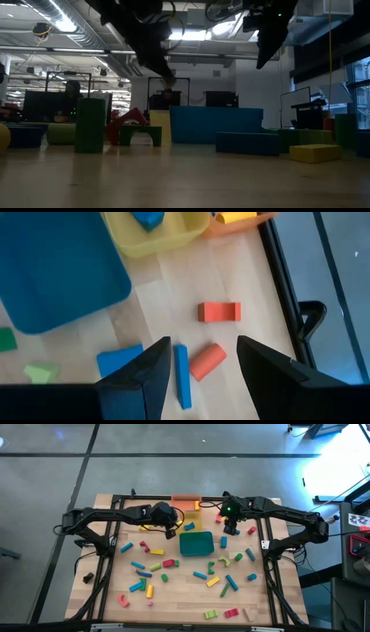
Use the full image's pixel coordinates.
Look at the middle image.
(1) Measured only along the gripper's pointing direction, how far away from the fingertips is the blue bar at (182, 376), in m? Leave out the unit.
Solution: 0.128
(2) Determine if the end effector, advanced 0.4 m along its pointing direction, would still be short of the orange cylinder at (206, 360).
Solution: no
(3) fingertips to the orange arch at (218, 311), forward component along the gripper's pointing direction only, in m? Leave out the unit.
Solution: 0.189
